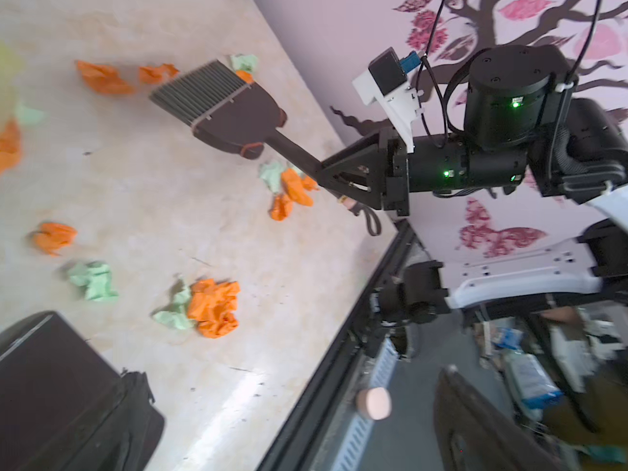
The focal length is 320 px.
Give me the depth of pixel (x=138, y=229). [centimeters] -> That's 38.8 cm.
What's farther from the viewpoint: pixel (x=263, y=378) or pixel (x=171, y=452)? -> I think pixel (x=263, y=378).
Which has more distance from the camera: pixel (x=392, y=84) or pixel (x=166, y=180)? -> Pixel (x=166, y=180) lies farther out.
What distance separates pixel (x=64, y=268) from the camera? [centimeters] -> Roughly 32.1 cm from the viewpoint.
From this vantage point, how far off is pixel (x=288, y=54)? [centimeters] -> That's 86.1 cm.
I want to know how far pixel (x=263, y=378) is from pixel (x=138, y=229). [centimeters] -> It's about 24.7 cm.
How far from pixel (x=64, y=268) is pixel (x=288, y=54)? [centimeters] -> Estimated: 76.2 cm.
